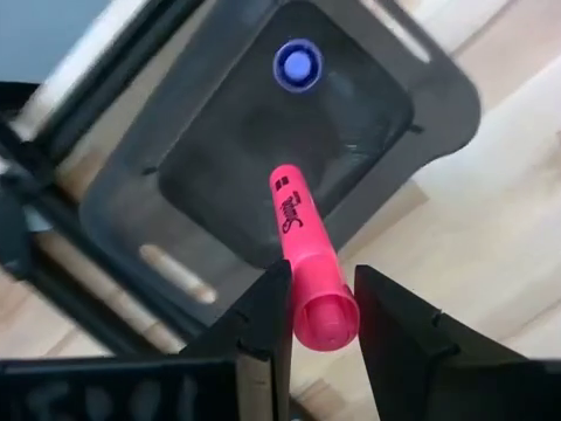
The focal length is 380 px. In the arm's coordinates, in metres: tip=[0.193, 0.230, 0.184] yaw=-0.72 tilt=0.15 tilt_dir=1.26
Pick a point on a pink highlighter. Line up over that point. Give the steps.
Pink highlighter: at (326, 309)
Where the gripper would land: (329, 280)
Error right in the picture ≈ -0.001 m
Error up in the picture ≈ -0.002 m
Picture right, in the arm's axes = (cos(yaw), sin(yaw)) = (cos(-0.72), sin(-0.72)) = (0.752, -0.659)
Picture up, in the arm's axes = (-sin(yaw), cos(yaw)) = (0.659, 0.752)
Move = error right · picture right + error up · picture up = -0.001 · (0.752, -0.659) + (-0.002) · (0.659, 0.752) = (-0.002, -0.001) m
Target = tip + move = (0.193, 0.230) + (-0.002, -0.001) = (0.191, 0.229) m
Distance to move = √((-0.002)² + (-0.001)²) = 0.002 m
Lined up before the move (within 0.02 m)? 0.002 < 0.02, so yes
